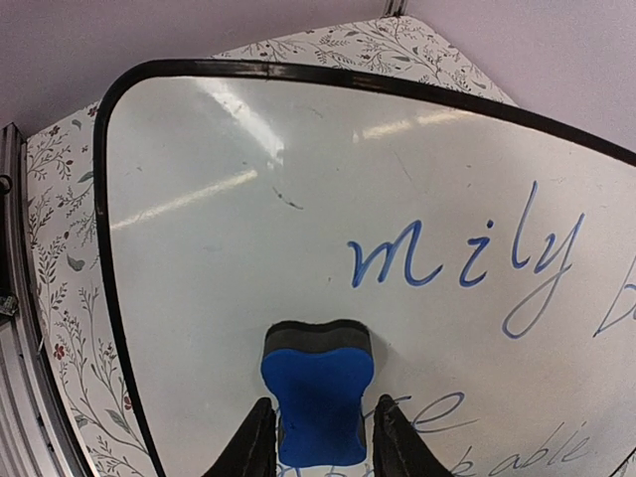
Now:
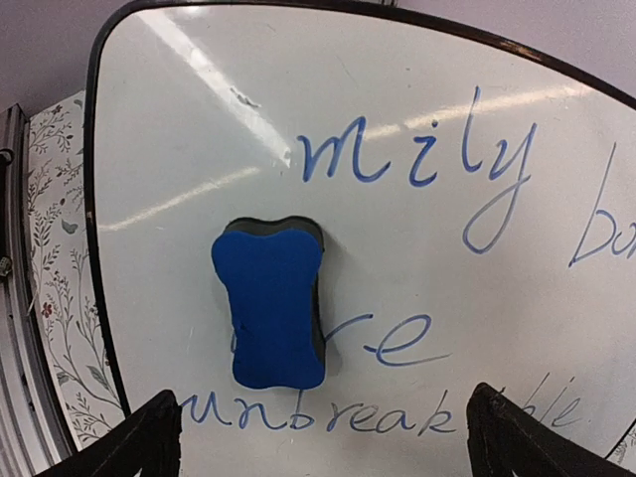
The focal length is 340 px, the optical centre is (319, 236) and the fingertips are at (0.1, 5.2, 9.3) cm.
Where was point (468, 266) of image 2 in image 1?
[503, 350]
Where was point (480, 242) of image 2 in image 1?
[517, 329]
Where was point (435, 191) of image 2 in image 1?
[482, 289]
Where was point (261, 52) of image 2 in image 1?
[307, 143]
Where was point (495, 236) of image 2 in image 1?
[531, 322]
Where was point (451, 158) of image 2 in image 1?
[502, 257]
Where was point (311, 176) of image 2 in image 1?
[361, 282]
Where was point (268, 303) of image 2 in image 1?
[319, 408]
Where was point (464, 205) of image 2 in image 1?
[508, 298]
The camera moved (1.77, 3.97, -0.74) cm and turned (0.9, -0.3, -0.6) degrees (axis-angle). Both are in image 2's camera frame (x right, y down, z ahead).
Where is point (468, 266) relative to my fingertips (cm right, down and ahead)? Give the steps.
Same point in image 1: (503, 350)
Lens distortion: too large to triangulate
Depth ≈ 13.3 cm
Right of the camera ≈ 6.2 cm
Down from the camera ≈ 1.3 cm
From the fingertips = (right, down, depth) − fingertips = (6.2, 1.3, 13.3) − (0.1, 5.2, 9.3) = (6.1, -3.9, 4.0) cm
Between the fingers? no
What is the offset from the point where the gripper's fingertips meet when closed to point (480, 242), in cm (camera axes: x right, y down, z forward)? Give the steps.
Same point in image 1: (517, 329)
Lens distortion: too large to triangulate
Depth ≈ 13.0 cm
Right of the camera ≈ 6.7 cm
Down from the camera ≈ 0.3 cm
From the fingertips = (right, down, depth) − fingertips = (6.7, 0.3, 13.0) − (0.1, 5.2, 9.3) = (6.6, -4.9, 3.7) cm
Between the fingers? no
